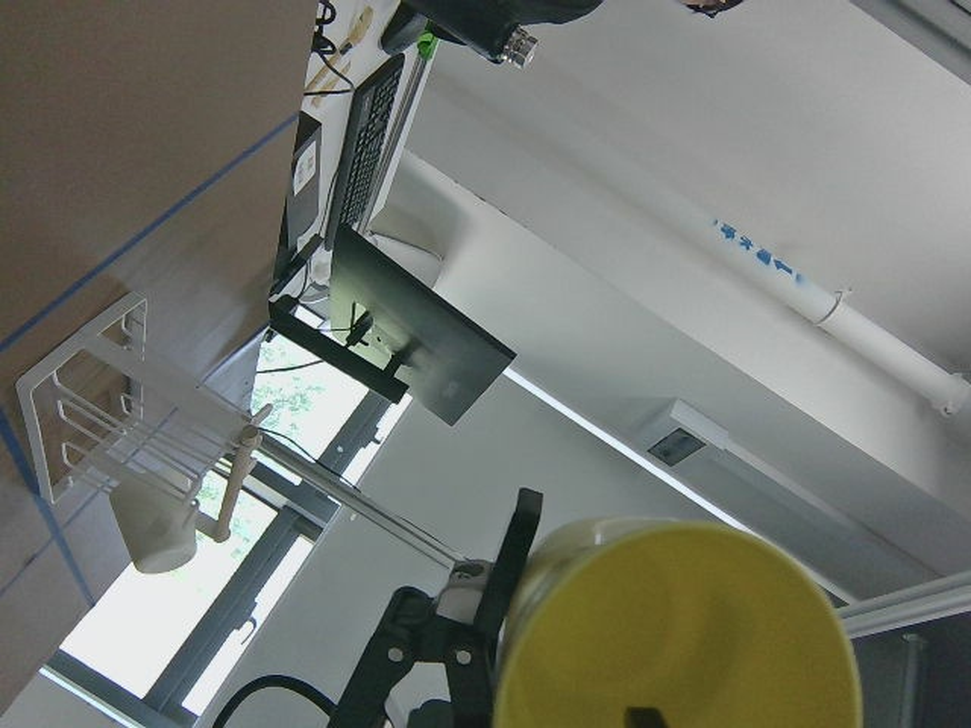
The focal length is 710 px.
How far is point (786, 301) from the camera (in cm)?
251.6
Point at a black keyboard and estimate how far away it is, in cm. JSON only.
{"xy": [372, 102], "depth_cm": 119.5}
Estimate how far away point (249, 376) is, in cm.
117.3
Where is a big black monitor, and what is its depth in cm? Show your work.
Position in the image: (405, 340)
Edge pixels: (330, 292), (474, 401)
Size in pixels = √((474 − 330)² + (401 − 292)²) = 181 px
Actual size ≈ 31.1 cm
Depth = focal length × actual size / size in pixels = 710 × 31.1 / 181 = 122.0 cm
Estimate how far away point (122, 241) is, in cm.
57.8
